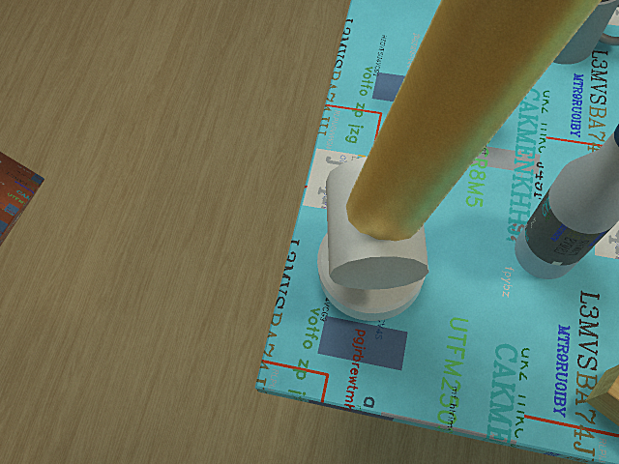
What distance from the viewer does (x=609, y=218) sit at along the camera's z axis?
0.47 metres

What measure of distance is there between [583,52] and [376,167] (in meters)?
0.42

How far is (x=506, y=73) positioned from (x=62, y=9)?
1654 millimetres

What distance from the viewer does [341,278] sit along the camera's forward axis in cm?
50.4

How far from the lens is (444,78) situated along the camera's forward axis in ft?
0.99

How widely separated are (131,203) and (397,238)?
105.5 centimetres

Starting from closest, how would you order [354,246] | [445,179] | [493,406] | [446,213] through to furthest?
[445,179] → [354,246] → [493,406] → [446,213]

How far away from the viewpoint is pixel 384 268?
482 mm

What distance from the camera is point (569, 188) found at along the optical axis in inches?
18.82

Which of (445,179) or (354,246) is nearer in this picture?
(445,179)

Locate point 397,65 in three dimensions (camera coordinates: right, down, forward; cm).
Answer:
(10.4, -19.8, 71.9)

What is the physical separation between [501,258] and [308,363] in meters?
0.22

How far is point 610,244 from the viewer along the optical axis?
61.4 cm

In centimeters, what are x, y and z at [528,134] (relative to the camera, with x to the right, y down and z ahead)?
(24.3, -10.8, 67.1)

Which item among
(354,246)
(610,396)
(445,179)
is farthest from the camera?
(610,396)

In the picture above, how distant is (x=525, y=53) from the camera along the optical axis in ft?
0.88

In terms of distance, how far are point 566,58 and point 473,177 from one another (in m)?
0.19

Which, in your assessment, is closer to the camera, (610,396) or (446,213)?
(610,396)

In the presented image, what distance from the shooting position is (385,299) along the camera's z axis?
0.57 metres

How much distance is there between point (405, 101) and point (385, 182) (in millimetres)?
71

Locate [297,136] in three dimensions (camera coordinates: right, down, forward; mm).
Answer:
(-29, -227, 1442)

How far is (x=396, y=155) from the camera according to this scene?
1.225ft

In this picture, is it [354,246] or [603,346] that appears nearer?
[354,246]
